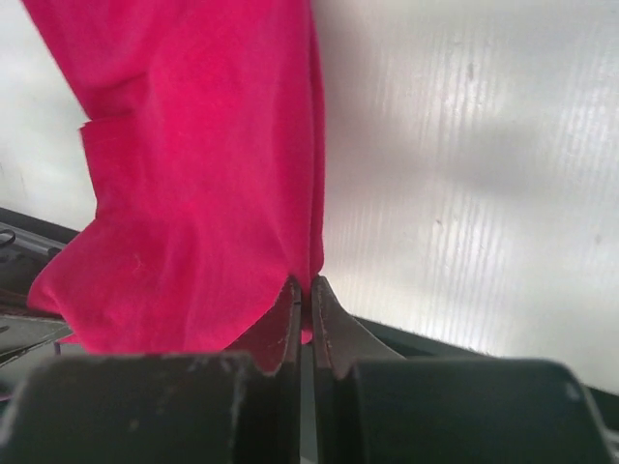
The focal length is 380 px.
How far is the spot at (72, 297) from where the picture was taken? 24.0 centimeters
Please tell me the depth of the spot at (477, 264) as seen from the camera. 22.2 centimeters
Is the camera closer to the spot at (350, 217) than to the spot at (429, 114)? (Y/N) N
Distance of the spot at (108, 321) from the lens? 23.4 centimeters
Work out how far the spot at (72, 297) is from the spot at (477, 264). 25.3 centimeters
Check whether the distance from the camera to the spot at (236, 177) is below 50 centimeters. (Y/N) Y
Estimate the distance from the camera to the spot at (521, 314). 22.0 centimeters
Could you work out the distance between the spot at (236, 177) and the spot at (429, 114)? 11.5 centimeters
